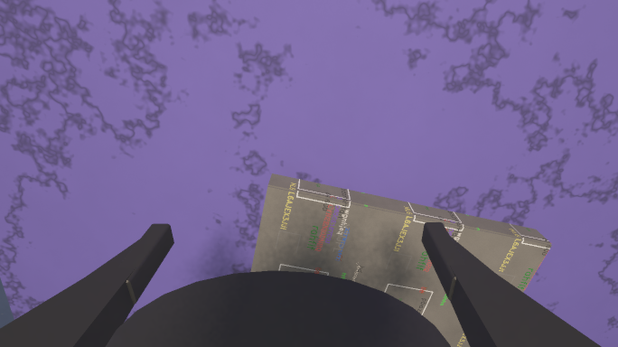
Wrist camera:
In end-effector terms, how much left/right and up/down until the tool tip points at the book (centimetres)? Count right and down as positive.
5.4, 6.4
Robot: what's my move to the spot at pixel (13, 78) in my own frame, on all axes (centimetres)? Positive means right and down and forward.
-17.5, -4.7, 9.2
how far to the spot at pixel (328, 249) from the fingertips
[centimetres]
9.6
